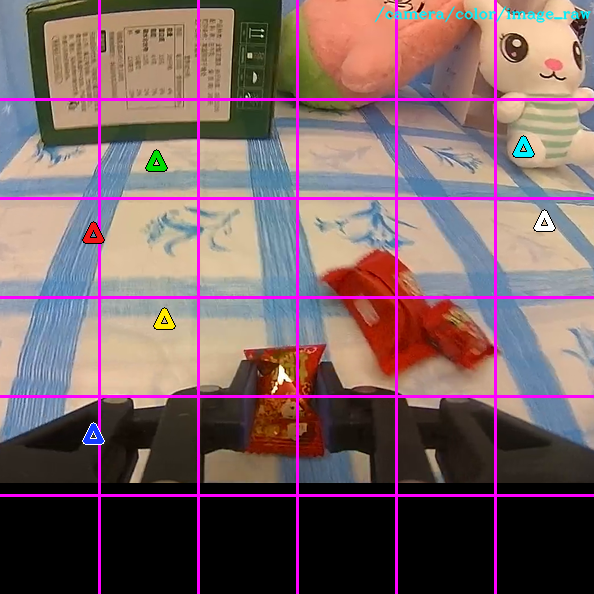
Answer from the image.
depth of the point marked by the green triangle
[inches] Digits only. 12
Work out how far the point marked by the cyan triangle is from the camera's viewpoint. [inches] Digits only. 14
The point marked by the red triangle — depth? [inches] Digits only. 9
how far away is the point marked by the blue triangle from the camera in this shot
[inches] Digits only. 3
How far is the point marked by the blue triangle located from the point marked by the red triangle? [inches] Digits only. 7
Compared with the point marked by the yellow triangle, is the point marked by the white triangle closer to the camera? no
